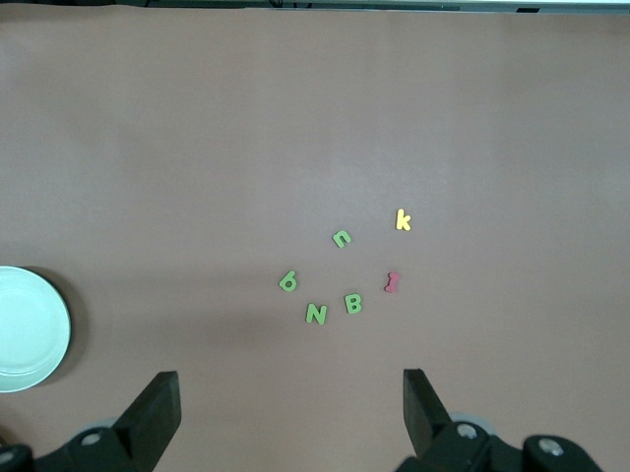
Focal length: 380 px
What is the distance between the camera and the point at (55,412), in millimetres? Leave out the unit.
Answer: 622
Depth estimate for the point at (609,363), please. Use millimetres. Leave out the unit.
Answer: 654
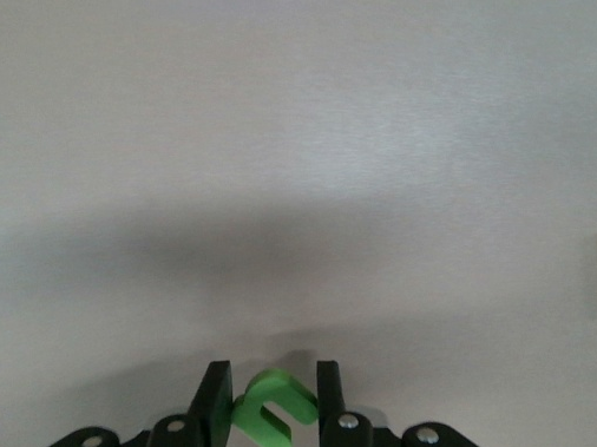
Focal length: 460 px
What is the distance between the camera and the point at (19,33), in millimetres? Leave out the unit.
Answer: 171
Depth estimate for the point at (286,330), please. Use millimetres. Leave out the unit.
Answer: 175
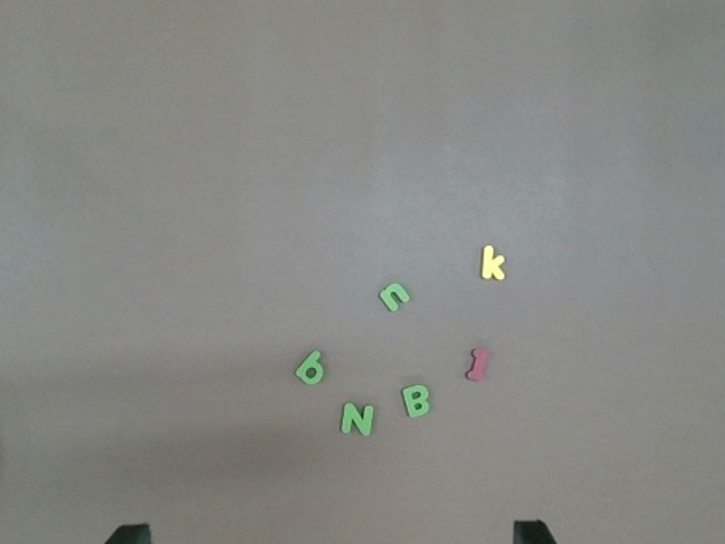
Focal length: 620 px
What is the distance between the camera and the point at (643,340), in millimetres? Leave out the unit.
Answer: 632
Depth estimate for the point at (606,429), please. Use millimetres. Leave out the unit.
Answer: 630
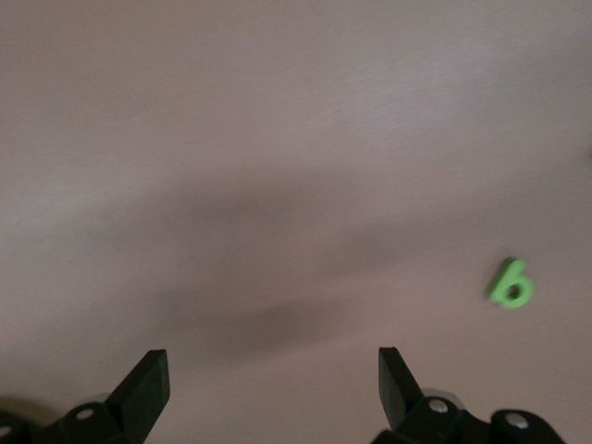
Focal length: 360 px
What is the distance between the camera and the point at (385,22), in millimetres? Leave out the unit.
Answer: 221
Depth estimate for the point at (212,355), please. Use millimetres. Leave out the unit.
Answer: 267
